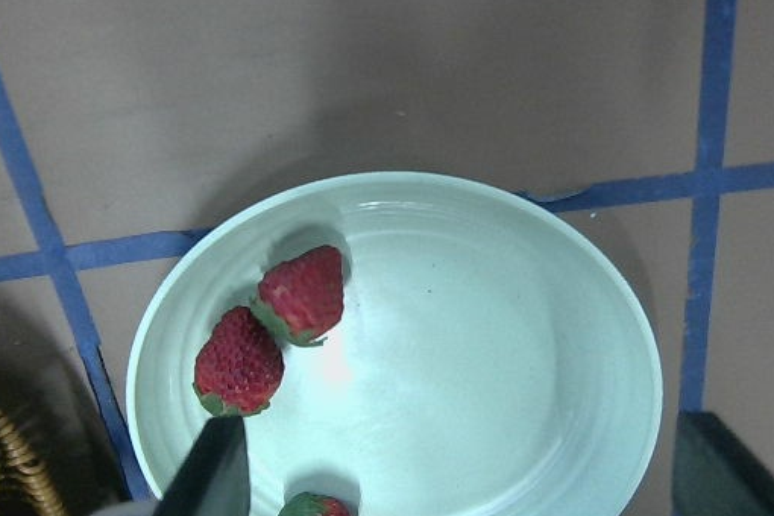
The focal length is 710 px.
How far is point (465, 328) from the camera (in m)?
0.269
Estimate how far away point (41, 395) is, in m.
0.285
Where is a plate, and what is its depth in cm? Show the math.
Location: (478, 404)
Opposite edges: (128, 393), (660, 393)
Size in pixels = 660 - 128 = 532 px
Real size ~ 19.2 cm
Distance = focal length * real size / size in pixels = 710 * 19.2 / 532 = 25.6 cm
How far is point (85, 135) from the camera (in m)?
0.241
